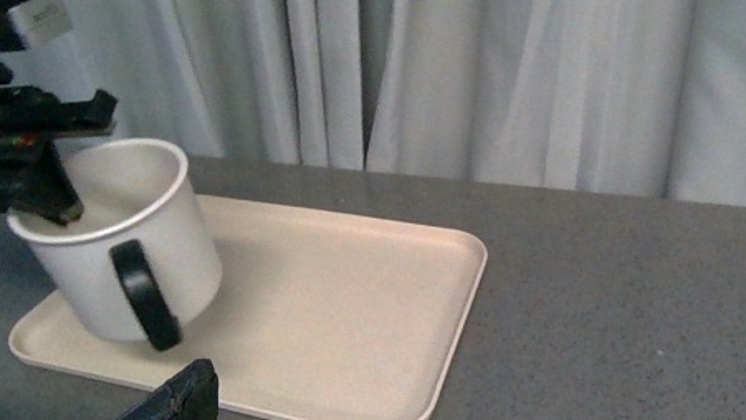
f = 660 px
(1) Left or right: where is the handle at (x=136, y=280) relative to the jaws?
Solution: Left!
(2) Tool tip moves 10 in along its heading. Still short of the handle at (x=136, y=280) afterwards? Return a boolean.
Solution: False
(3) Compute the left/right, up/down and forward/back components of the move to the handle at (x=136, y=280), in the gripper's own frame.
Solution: 6.5 in left, 4.8 in down, 8.2 in forward
